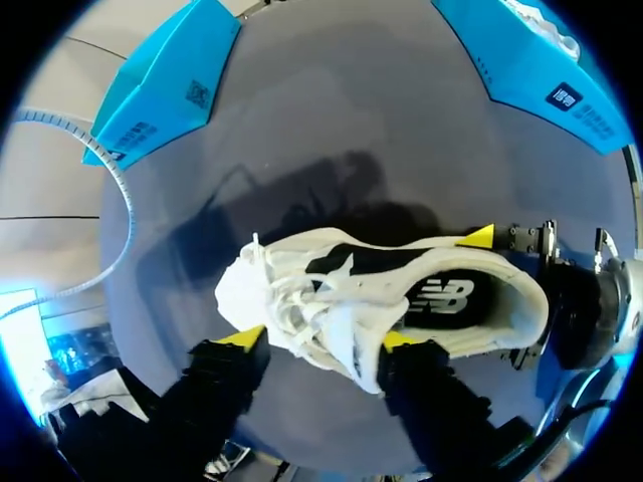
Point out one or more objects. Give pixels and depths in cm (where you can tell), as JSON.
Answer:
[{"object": "dark insole", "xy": [442, 302], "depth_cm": 15.5}, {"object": "laces", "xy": [282, 306]}, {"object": "raised tongue", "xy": [347, 325]}]

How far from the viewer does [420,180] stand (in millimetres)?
192

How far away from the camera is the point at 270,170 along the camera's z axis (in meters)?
0.23

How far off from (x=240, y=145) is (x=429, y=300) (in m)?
0.28

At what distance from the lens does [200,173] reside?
264mm

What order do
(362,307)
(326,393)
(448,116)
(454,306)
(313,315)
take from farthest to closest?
(326,393) > (448,116) > (454,306) > (313,315) > (362,307)

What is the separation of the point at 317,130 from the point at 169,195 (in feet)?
0.87

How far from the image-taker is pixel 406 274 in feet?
0.36

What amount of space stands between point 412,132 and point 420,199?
7.6 cm

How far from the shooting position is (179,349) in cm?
30.3

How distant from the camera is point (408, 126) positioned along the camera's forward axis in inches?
7.48

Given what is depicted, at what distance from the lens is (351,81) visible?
0.663 ft

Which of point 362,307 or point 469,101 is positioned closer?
point 362,307

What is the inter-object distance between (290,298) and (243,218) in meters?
0.14

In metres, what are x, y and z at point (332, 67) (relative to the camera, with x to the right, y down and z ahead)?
(0.016, -0.235, 0.206)

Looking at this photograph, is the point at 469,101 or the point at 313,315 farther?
the point at 469,101

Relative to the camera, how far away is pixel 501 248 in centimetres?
16.9

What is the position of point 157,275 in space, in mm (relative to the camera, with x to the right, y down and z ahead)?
(-298, 54, 305)
